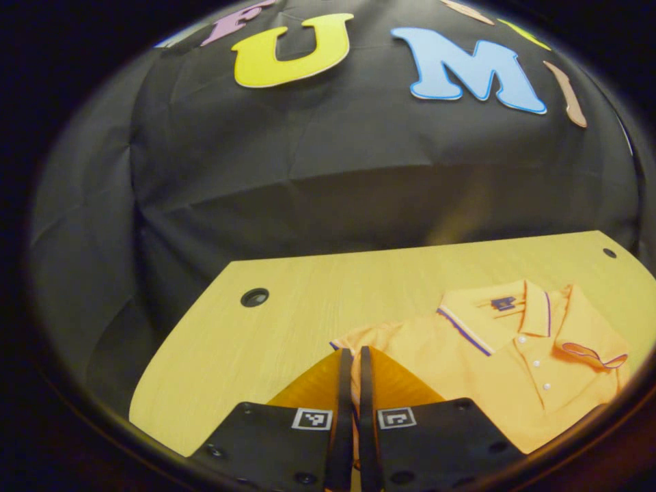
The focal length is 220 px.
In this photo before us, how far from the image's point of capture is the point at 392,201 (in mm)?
415

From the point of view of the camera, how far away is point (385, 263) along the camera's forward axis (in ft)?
1.240

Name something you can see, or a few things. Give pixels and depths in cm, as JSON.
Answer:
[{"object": "shirt", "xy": [518, 370], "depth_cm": 11.3}]

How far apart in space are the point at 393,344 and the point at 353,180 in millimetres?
338

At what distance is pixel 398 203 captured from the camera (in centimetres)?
41.4

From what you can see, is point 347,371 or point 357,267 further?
point 357,267

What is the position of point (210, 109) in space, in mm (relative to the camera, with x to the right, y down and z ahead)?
(-314, -389, 391)

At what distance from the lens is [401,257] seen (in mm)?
383

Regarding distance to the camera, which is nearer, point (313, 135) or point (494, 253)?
point (494, 253)

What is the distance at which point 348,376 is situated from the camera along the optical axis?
0.309 feet

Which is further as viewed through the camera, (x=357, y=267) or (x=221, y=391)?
(x=357, y=267)

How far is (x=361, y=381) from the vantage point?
8.9cm

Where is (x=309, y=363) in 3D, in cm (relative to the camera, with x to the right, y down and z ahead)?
(-2.4, 14.4, 20.7)

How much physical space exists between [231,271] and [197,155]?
0.350m

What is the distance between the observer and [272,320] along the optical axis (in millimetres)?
285

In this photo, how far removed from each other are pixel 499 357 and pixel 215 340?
34.7cm

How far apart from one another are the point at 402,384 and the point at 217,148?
1.897 ft

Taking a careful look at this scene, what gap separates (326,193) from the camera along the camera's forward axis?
43.2cm
